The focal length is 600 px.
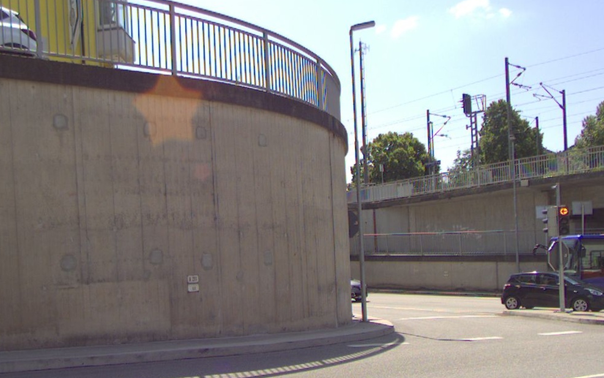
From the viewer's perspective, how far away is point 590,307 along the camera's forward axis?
2066 centimetres

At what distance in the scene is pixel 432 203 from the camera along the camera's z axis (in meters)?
41.9

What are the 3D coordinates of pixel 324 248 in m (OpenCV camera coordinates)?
(0.48, 1.33, 14.19)

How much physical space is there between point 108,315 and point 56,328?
0.87 m

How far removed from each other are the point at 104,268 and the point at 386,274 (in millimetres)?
31282

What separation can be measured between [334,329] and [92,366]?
589 centimetres

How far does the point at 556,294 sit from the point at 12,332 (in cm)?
1760

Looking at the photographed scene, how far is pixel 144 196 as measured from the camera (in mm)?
10139

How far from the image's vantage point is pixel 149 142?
10330mm

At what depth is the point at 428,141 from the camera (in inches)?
2158

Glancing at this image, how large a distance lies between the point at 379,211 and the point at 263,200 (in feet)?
103

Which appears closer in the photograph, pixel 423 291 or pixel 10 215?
pixel 10 215

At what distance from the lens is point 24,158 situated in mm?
8859

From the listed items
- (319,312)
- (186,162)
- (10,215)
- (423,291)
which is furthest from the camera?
(423,291)

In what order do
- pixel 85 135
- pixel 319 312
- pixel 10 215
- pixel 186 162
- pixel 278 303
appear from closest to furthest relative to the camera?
pixel 10 215 < pixel 85 135 < pixel 186 162 < pixel 278 303 < pixel 319 312

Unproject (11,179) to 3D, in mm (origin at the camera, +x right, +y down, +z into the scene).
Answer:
(-4391, -171, 8679)

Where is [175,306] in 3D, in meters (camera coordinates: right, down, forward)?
(-2.23, 1.97, 10.30)

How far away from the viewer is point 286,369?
8244 millimetres

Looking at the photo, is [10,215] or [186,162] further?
[186,162]

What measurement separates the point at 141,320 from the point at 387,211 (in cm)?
3422

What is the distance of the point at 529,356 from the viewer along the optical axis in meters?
10.2

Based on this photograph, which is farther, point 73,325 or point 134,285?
point 134,285

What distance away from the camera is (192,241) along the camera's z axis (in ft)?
34.9
